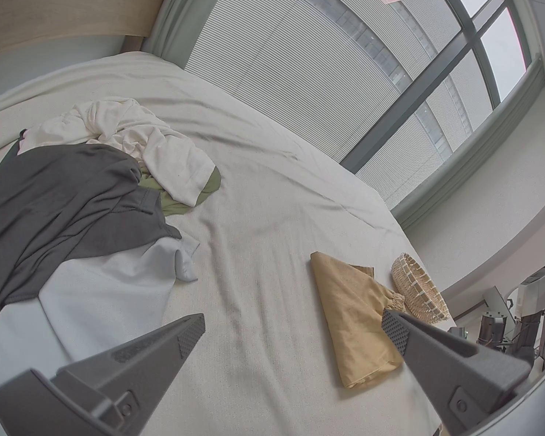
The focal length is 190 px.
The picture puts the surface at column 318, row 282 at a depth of 13.0 in.
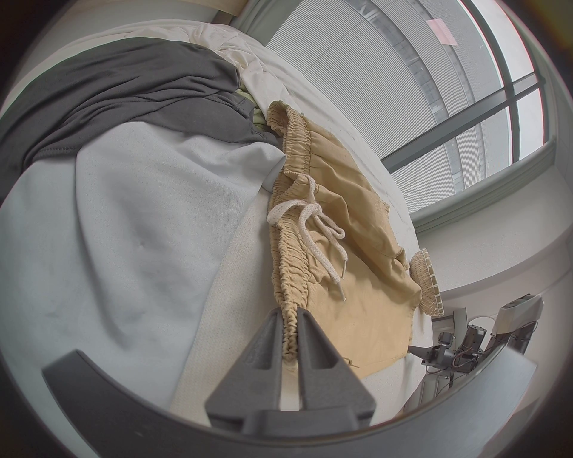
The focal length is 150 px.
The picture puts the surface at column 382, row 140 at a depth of 42.2 in.
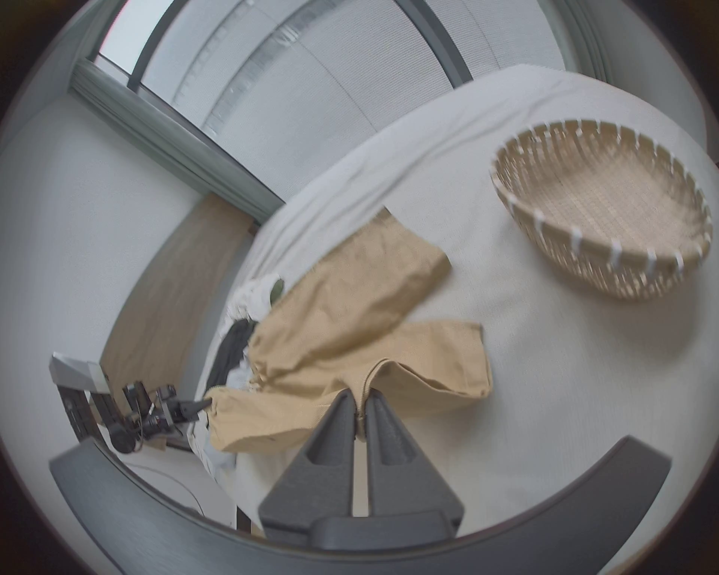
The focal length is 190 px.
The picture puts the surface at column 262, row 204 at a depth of 48.3 in.
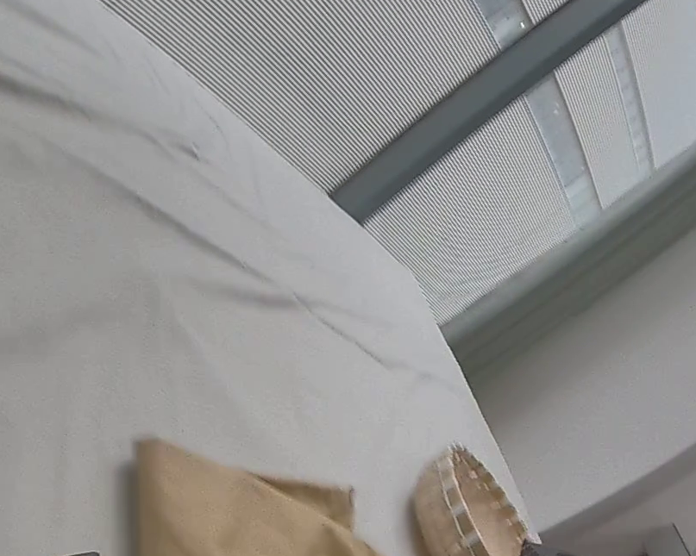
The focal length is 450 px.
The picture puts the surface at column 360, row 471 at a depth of 18.1 in.
